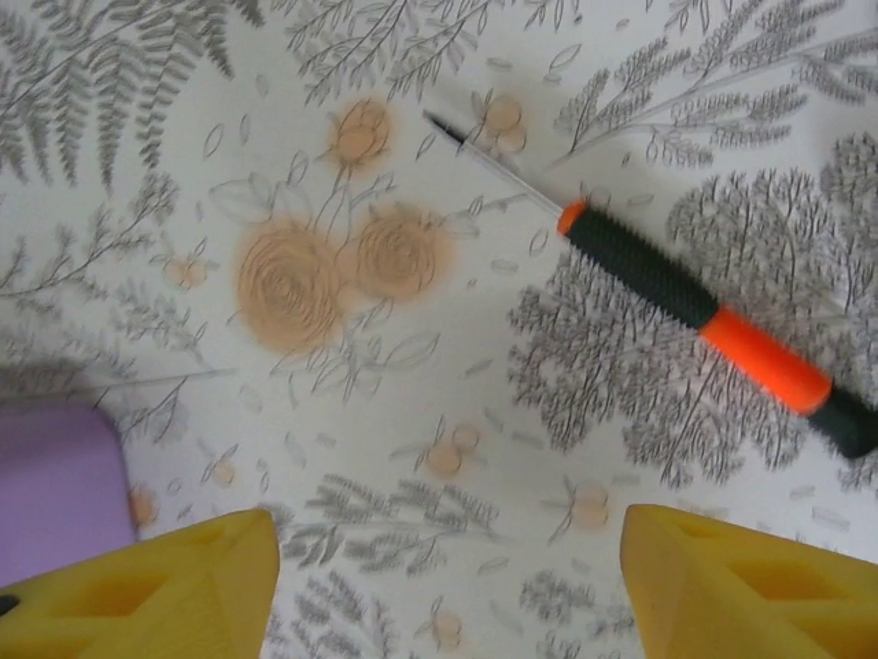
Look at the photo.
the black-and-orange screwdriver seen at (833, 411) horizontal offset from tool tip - right: 4 inches
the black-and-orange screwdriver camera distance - 5 inches
